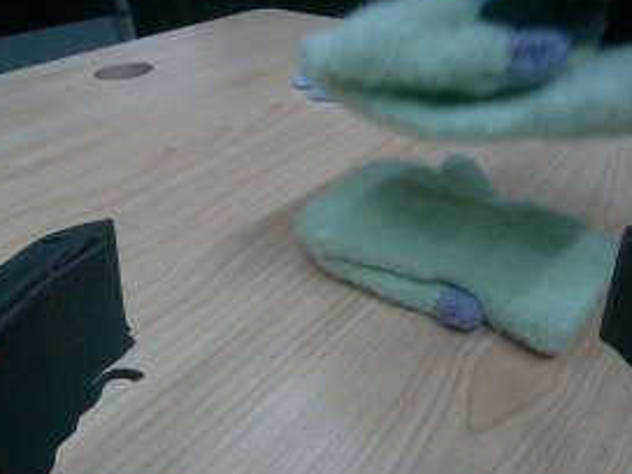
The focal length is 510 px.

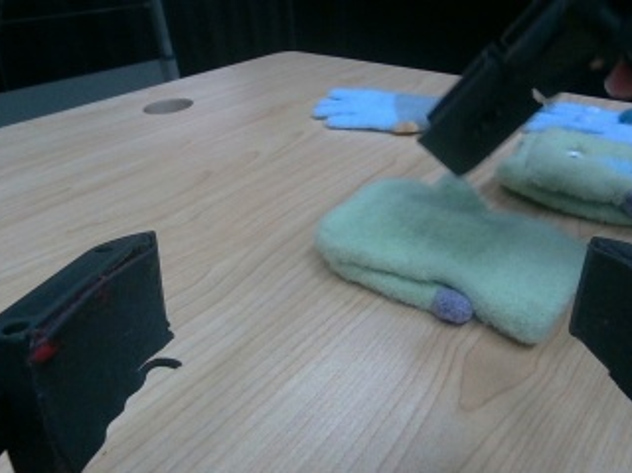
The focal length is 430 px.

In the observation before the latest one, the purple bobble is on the right.
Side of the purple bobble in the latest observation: right.
